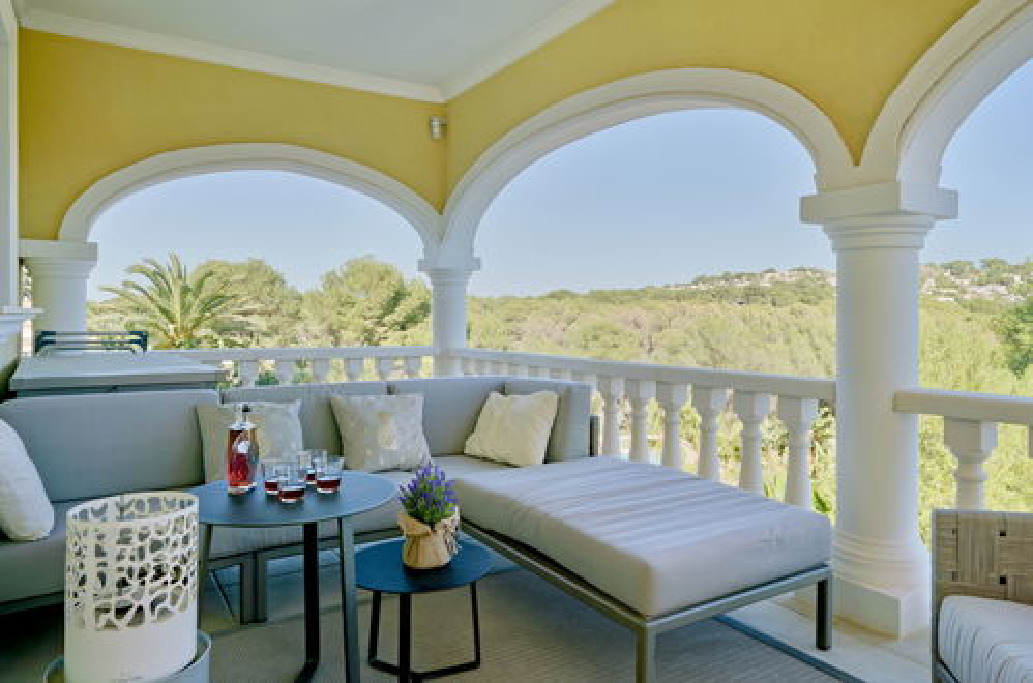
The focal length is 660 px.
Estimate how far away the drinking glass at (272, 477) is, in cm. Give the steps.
Edge pixels: (273, 458), (273, 496)
True size ≈ 11.8 cm
Size in the image = 496 - 458 = 38 px
Depth = focal length · true size / size in the image = 660 · 11.8 / 38 = 204.9 cm
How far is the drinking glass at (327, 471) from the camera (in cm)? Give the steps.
Edge pixels: (325, 453), (325, 494)
True size ≈ 13.1 cm
Size in the image = 494 - 453 = 41 px
Depth = focal length · true size / size in the image = 660 · 13.1 / 41 = 210.9 cm
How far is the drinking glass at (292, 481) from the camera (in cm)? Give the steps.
Edge pixels: (292, 460), (292, 503)
True size ≈ 13.3 cm
Size in the image = 503 - 460 = 43 px
Depth = focal length · true size / size in the image = 660 · 13.3 / 43 = 204.1 cm
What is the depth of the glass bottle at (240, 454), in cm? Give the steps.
Edge pixels: (242, 404), (242, 494)
True size ≈ 28.4 cm
Size in the image = 494 - 404 = 90 px
Depth = focal length · true size / size in the image = 660 · 28.4 / 90 = 208.3 cm
